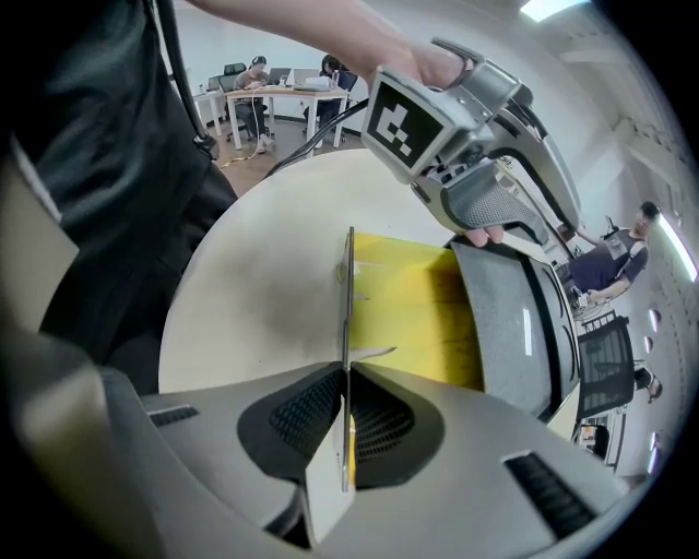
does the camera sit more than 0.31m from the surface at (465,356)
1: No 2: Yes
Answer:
1
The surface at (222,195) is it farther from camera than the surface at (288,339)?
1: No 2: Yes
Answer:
2
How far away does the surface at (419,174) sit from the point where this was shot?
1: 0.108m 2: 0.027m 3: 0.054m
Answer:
1
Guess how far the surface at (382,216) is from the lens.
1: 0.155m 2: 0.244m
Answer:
2
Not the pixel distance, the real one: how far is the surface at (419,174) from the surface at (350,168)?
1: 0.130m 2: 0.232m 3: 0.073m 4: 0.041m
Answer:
2
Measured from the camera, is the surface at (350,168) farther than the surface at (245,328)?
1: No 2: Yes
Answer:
2
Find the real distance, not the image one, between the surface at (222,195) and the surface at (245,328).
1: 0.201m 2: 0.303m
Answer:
1
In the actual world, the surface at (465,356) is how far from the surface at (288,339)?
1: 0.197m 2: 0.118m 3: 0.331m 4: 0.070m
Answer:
1
